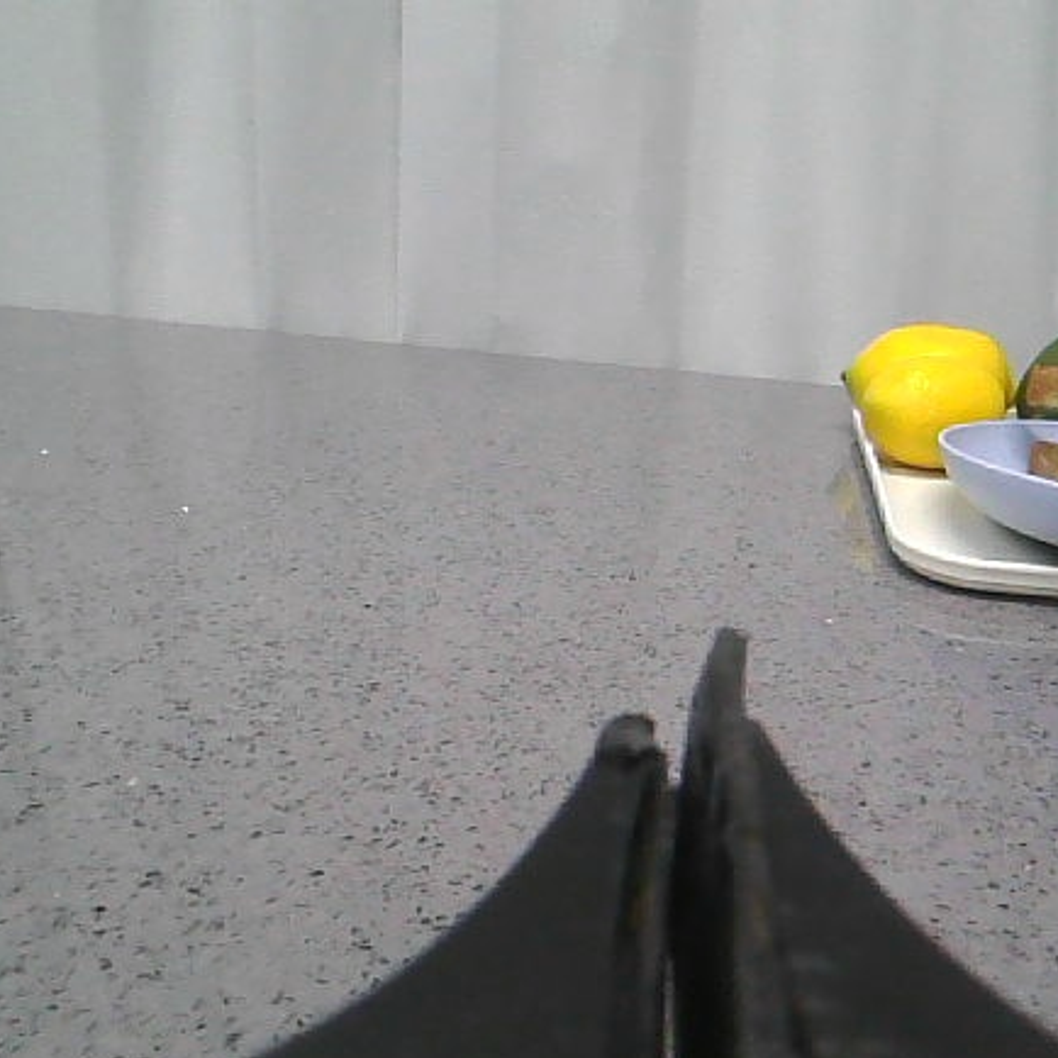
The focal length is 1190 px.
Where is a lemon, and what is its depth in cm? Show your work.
Pixel: (934, 391)
Opposite edges: (878, 448), (974, 364)
Apparent size = sqrt((974 - 878)**2 + (448 - 364)**2) = 128 px
Real size ~ 6.3 cm
Distance from the camera = focal length * real size / apparent size = 1190 * 6.3 / 128 = 58.6 cm
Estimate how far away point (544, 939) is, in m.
0.077
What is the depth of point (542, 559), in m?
0.452
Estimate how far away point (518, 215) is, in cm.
75.5
